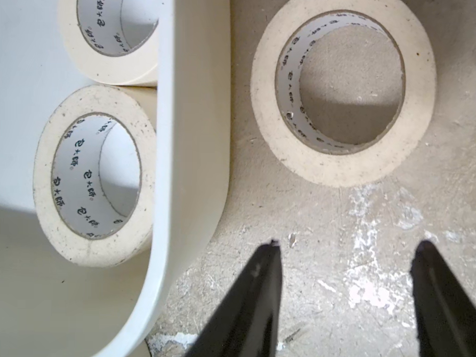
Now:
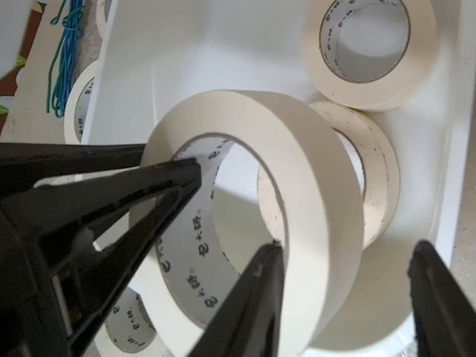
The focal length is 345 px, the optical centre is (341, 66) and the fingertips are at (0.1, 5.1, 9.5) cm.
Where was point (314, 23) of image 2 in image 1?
out of view
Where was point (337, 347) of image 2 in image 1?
out of view
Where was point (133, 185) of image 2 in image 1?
out of view
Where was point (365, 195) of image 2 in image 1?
[142, 179]
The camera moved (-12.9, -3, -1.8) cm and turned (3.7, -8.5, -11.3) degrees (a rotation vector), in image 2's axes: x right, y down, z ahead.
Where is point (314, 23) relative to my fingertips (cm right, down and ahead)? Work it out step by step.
Same point in image 1: out of view, so can't triangulate
Estimated depth ≈ 30.7 cm
Right of the camera ≈ -2.4 cm
Down from the camera ≈ -3.5 cm
Offset = (right, down, depth) - fingertips = (-2.4, -3.5, 30.7) - (0.1, 5.1, 9.5) = (-2.5, -8.6, 21.2) cm
Between the fingers? no
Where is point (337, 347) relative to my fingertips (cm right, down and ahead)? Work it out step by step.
Same point in image 1: out of view, so can't triangulate
Estimated depth ≈ 19.9 cm
Right of the camera ≈ -0.2 cm
Down from the camera ≈ 15.2 cm
Offset = (right, down, depth) - fingertips = (-0.2, 15.2, 19.9) - (0.1, 5.1, 9.5) = (-0.3, 10.1, 10.4) cm
Between the fingers? no
